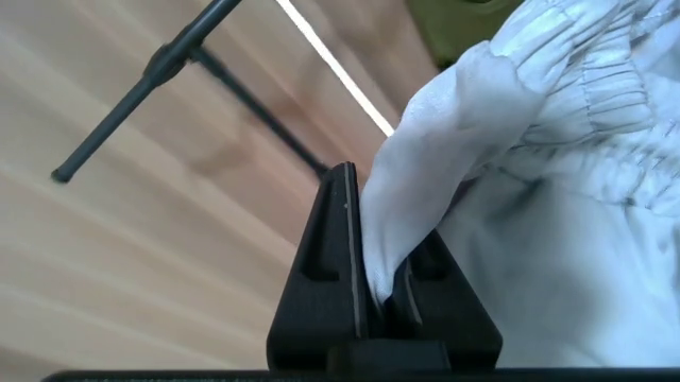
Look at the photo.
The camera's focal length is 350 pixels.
What's the depth of the spot at pixel (136, 299) in this frame?
[A] 16 in [B] 10 in [C] 35 in [D] 23 in
C
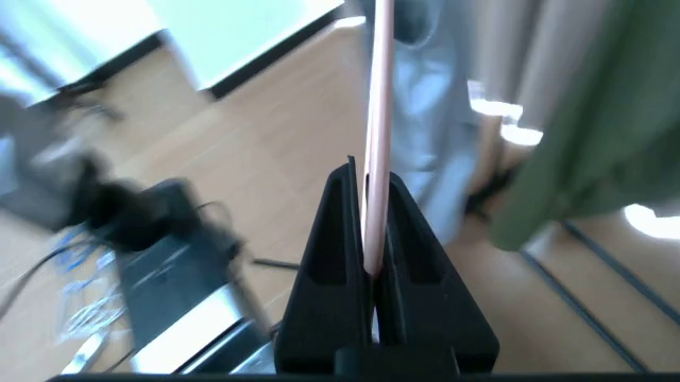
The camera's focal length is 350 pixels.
What's the depth of the spot at pixel (596, 290) in this frame?
[A] 33 in [B] 16 in [C] 8 in
A
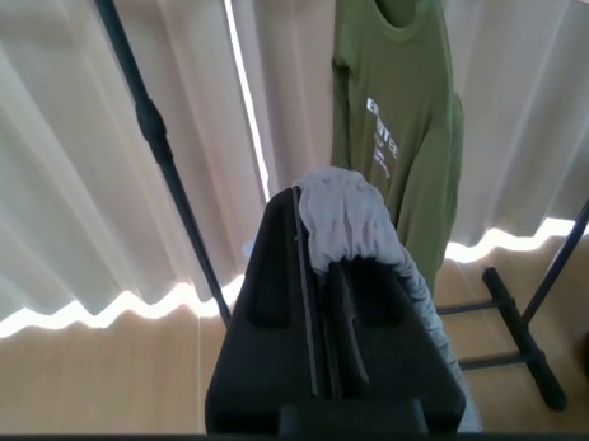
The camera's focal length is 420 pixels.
What's the depth of the spot at pixel (29, 112) in this frame?
[A] 28 in [B] 55 in [C] 14 in [D] 109 in
A
